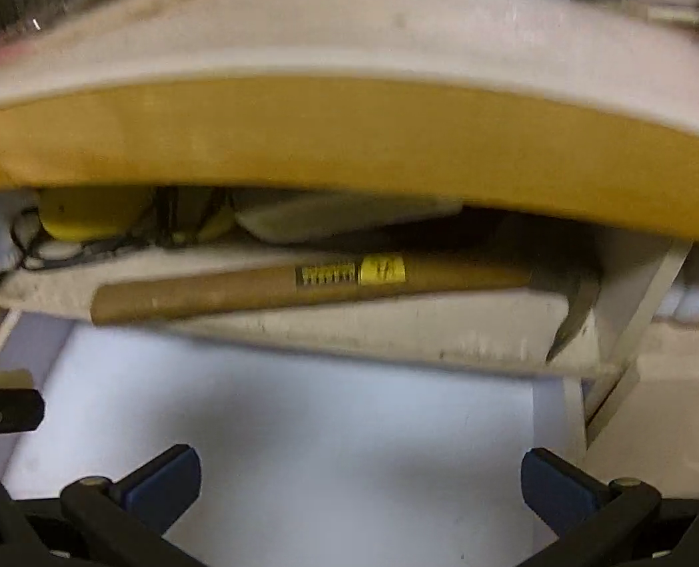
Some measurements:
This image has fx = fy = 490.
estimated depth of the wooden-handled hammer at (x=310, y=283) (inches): 11.8
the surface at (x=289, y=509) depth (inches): 12.2
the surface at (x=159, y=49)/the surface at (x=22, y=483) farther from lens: surface at (x=22, y=483)
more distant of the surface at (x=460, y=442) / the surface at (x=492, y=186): surface at (x=460, y=442)
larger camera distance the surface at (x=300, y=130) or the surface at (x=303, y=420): surface at (x=303, y=420)
